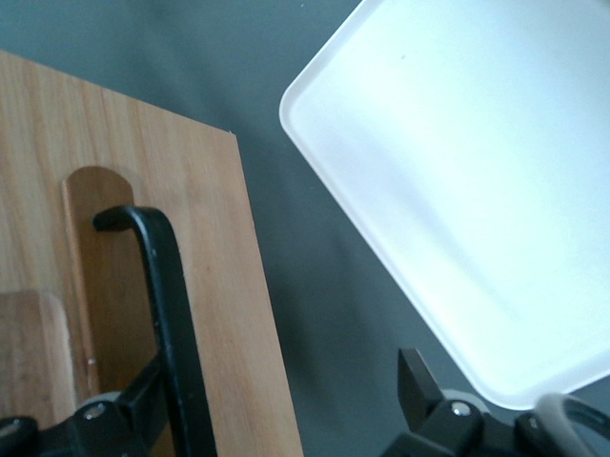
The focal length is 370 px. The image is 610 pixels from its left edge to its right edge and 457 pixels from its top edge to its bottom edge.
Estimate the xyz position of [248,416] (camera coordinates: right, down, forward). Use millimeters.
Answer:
(-31, 95, 185)

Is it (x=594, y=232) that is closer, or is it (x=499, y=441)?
(x=499, y=441)

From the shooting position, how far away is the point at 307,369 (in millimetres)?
413

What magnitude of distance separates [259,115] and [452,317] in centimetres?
30.2

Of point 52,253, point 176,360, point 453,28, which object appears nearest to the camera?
point 176,360

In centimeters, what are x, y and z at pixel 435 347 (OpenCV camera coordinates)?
(12.0, 11.3, 34.8)

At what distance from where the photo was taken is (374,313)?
37.4 cm

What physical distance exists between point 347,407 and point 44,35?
2.548 ft

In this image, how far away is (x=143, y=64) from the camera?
1.720 ft

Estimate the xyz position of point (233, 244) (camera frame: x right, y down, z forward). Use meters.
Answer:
(-0.045, 0.009, 0.218)

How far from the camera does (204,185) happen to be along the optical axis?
8.44 inches

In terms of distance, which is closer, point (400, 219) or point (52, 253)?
point (52, 253)

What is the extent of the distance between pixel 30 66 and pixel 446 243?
0.32 meters

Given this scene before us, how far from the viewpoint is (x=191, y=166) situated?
0.21 meters

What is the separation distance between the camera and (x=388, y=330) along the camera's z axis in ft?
1.21

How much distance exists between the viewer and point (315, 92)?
1.292ft

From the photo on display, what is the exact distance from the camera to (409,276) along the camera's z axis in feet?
1.16

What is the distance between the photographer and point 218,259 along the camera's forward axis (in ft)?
0.67

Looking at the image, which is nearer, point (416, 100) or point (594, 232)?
point (594, 232)

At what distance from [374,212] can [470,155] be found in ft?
0.34

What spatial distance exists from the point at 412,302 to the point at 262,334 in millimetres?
181

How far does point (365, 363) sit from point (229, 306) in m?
0.23

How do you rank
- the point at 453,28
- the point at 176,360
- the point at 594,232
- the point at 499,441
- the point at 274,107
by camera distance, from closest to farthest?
the point at 499,441 < the point at 176,360 < the point at 594,232 < the point at 453,28 < the point at 274,107
